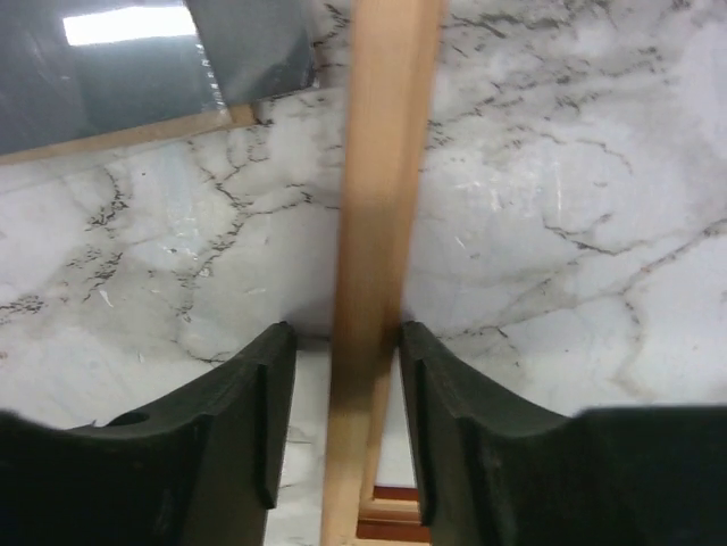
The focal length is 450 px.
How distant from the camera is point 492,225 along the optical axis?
0.13 meters

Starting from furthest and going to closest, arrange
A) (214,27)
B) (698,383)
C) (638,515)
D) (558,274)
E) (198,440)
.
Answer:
(698,383), (558,274), (214,27), (198,440), (638,515)

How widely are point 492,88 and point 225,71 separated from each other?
69 mm

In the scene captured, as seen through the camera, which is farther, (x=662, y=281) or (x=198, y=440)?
(x=662, y=281)

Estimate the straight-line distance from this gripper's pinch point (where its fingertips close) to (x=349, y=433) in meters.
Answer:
0.04

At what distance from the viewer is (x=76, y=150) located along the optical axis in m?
0.12

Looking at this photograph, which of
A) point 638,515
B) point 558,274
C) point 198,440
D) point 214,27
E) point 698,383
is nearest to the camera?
point 638,515

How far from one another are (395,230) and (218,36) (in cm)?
6.6

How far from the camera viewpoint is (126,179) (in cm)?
12.7

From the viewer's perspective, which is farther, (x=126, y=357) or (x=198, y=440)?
(x=126, y=357)

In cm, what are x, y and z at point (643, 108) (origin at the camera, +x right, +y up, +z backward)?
(7.4, 4.5, -11.8)

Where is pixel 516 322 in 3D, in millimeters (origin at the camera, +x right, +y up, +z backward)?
(50, -16, -150)

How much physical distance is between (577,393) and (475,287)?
62mm

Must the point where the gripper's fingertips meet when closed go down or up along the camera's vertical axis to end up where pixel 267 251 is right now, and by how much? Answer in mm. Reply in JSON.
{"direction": "up", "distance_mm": 27}

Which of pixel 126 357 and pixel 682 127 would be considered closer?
pixel 682 127

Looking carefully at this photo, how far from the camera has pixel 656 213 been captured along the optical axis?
5.18 inches

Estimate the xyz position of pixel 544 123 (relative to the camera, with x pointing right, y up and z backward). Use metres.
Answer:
(0.048, 0.041, -0.120)

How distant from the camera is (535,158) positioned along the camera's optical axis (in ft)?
0.41

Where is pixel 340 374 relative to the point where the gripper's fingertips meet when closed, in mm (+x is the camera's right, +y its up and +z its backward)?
(-2, -12, 6)

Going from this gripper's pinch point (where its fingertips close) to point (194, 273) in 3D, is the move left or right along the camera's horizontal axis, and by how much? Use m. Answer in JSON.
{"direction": "left", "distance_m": 0.049}

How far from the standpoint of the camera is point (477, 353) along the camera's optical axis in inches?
6.14

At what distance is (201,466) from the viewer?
0.07 meters

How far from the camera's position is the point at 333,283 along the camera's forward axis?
14.3cm

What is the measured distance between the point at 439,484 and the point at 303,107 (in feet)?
0.32

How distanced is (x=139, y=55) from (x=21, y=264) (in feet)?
0.26

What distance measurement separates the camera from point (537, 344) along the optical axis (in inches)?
6.06

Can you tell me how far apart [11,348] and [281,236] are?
0.11 metres
